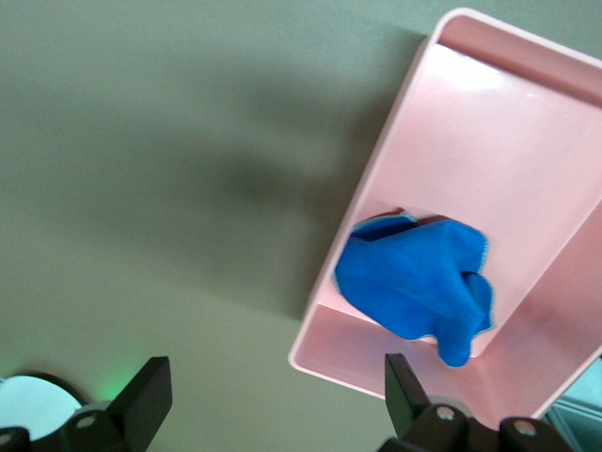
Question: How far would the fingers have to move in a straight line to touch the cloth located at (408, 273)? [mm] Roughly is fine. Just the number.
Answer: 216

Question: What's the approach distance from the fingertips to the pink bin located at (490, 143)? [mm] Roughly is fine. Just the number.
Answer: 189

Question: Is the pink bin sitting left or right of the fingertips?
Answer: right

Question: Vertical offset of the pink bin w.r.t. gripper axis, end-effector frame. [mm] Roughly is fine. Just the number. Positive means up.
Answer: +117

